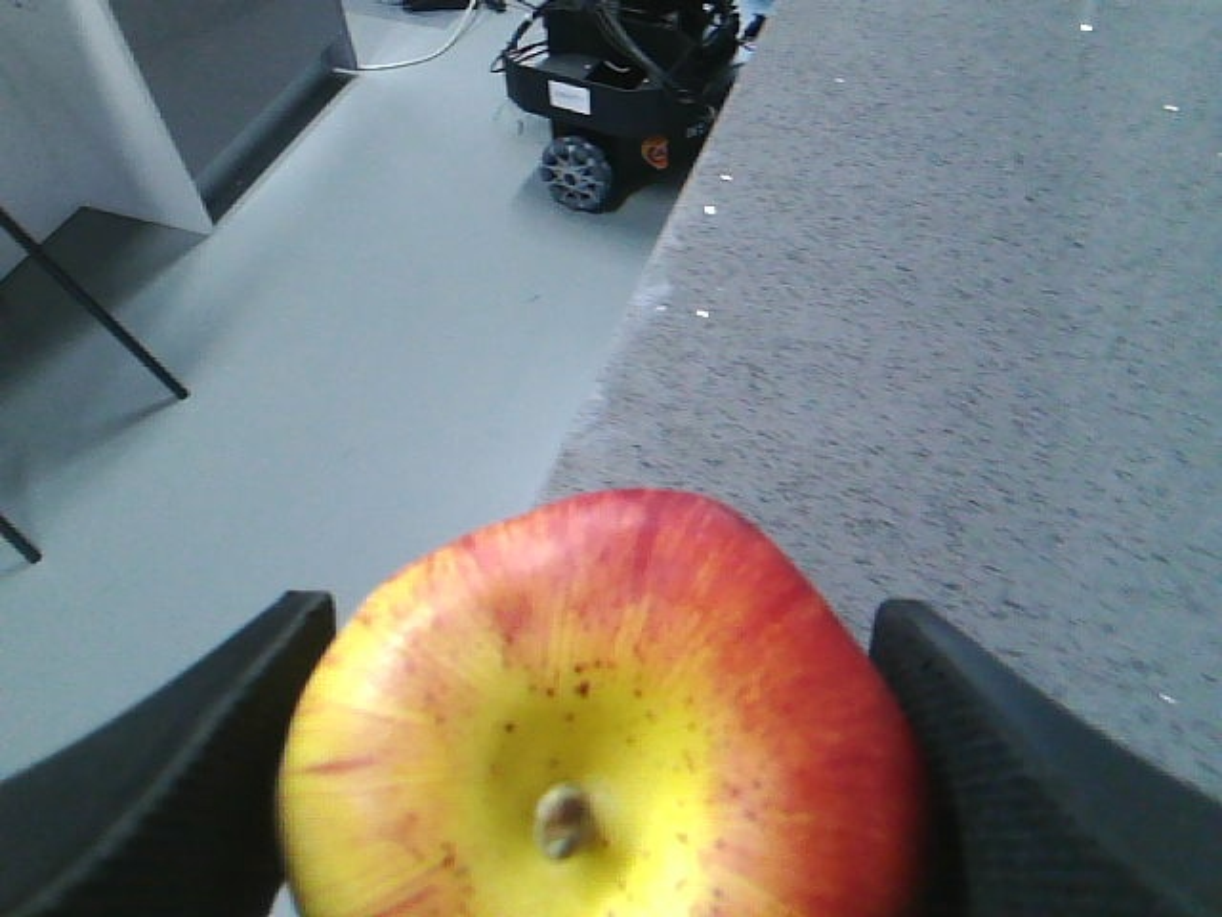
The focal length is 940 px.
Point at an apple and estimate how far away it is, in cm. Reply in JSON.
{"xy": [596, 711], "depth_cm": 9.4}
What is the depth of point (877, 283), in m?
0.511
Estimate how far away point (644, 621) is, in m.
0.097
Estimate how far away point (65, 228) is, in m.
1.934
